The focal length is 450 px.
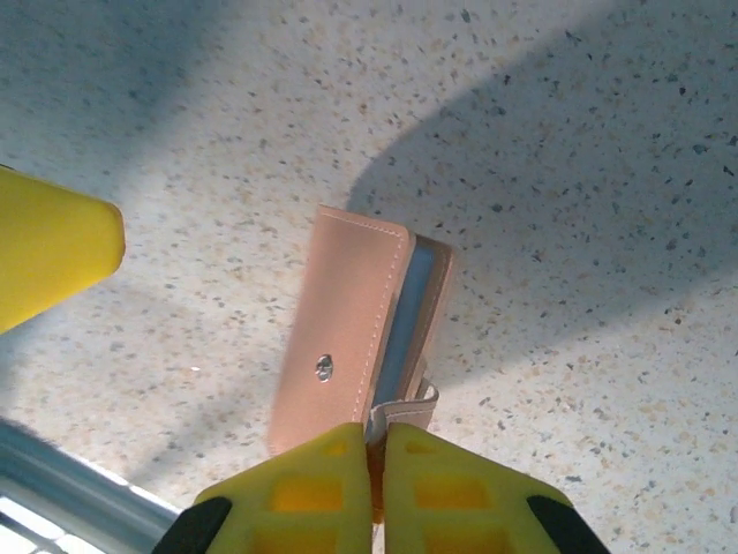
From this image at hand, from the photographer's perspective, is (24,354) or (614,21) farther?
(24,354)

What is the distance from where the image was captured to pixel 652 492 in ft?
0.558

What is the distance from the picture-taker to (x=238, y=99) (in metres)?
0.199

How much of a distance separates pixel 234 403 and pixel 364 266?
0.382 ft

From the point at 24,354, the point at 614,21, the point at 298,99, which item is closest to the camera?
the point at 614,21

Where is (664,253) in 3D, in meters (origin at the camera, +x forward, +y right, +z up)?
(0.162, 0.106, 0.010)

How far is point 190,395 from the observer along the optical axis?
0.720 feet

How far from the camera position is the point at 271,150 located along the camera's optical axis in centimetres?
19.8

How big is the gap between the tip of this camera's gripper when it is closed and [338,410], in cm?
4.8

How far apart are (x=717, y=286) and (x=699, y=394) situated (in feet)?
0.130

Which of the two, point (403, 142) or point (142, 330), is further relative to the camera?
point (142, 330)

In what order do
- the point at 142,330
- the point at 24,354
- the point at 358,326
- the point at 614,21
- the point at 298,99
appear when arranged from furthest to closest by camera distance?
the point at 24,354, the point at 142,330, the point at 298,99, the point at 614,21, the point at 358,326

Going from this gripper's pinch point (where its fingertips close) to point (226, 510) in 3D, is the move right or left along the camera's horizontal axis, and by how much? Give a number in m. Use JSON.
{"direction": "left", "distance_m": 0.021}

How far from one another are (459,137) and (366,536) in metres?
0.154

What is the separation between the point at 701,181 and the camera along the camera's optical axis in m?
0.157

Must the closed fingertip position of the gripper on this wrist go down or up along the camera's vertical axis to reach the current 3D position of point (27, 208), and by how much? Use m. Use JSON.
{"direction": "up", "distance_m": 0.048}

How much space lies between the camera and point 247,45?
196mm

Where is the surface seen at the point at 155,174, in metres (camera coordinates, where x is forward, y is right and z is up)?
(0.214, -0.103, 0.051)

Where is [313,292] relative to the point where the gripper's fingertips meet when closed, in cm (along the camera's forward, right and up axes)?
(8.2, -2.4, 3.0)

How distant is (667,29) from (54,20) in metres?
0.271

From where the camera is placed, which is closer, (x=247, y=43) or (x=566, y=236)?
(x=566, y=236)

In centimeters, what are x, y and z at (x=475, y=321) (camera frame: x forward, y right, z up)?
(18.1, 4.2, -1.6)

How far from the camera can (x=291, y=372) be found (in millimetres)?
188

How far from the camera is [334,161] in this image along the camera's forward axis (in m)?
0.191

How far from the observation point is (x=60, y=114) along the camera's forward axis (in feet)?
0.739
